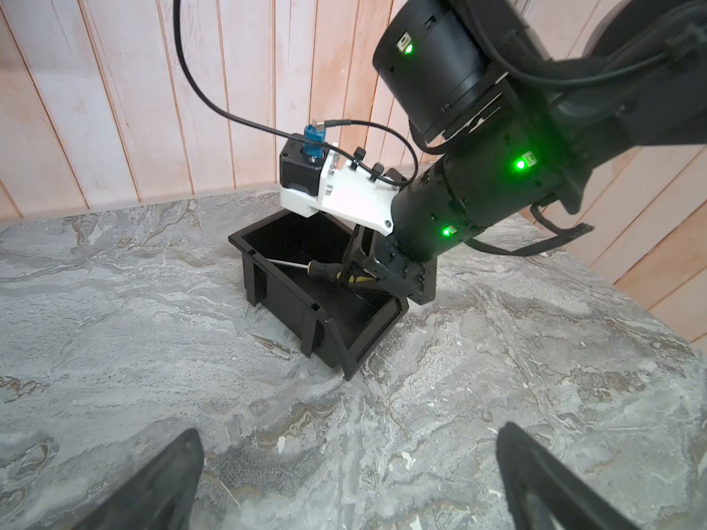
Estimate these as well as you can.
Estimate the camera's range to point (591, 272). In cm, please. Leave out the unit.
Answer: 54.6
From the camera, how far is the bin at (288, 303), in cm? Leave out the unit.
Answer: 30.8
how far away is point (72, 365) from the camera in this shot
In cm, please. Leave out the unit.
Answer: 26.8
